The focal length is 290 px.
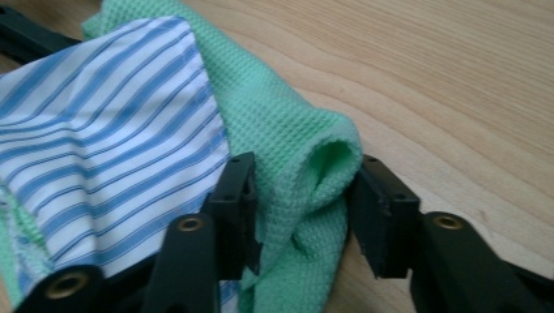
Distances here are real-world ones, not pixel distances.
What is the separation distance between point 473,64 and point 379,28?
4.9 centimetres

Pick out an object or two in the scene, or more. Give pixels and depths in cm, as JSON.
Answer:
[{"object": "green cloth", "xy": [294, 142], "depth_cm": 9.4}, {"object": "striped cloth", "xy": [111, 131], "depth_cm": 10.0}]

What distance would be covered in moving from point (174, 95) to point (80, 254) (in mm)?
56

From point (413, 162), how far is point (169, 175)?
9.3 centimetres

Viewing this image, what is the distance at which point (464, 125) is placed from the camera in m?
0.120

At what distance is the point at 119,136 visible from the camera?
0.327 feet

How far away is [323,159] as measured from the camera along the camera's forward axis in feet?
0.289

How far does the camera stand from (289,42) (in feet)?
0.494

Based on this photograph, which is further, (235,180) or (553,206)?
(553,206)

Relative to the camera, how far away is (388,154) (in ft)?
0.385

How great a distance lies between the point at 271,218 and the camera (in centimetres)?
8.0

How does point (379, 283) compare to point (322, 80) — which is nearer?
point (379, 283)

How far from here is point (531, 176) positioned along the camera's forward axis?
0.356ft

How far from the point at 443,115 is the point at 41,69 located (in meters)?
0.170

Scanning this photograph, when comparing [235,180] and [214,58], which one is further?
[214,58]

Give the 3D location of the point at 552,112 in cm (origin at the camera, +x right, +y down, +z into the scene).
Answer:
(11.7, -1.8, 12.0)

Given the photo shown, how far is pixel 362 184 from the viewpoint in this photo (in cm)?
8.1

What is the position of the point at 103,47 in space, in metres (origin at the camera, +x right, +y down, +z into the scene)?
(-0.063, -0.039, 0.102)
